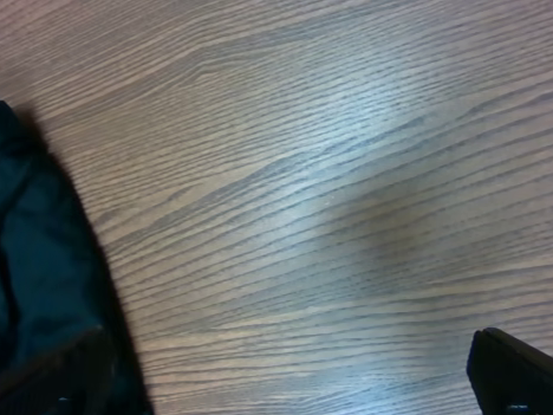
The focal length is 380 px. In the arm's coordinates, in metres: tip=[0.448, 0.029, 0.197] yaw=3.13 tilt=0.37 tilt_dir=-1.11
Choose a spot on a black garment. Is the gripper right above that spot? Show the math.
Black garment: at (14, 286)
Going straight down, the gripper lands at: (338, 224)
Error right in the picture ~ -0.278 m
Error up in the picture ~ -0.061 m
Picture right, in the arm's axes = (cos(yaw), sin(yaw)) = (cos(3.13), sin(3.13)) = (-1.000, 0.012)
Picture up, in the arm's axes = (-sin(yaw), cos(yaw)) = (-0.012, -1.000)
Move = error right * picture right + error up * picture up = -0.278 * (-1.000, 0.012) + (-0.061) * (-0.012, -1.000) = (0.279, 0.058) m
New position = tip + move = (0.448, 0.029) + (0.279, 0.058) = (0.727, 0.087) m
Distance to move = sqrt(0.279**2 + 0.058**2) = 0.285 m
Lined up (within 0.02 m)? 0.285 >= 0.02, so no
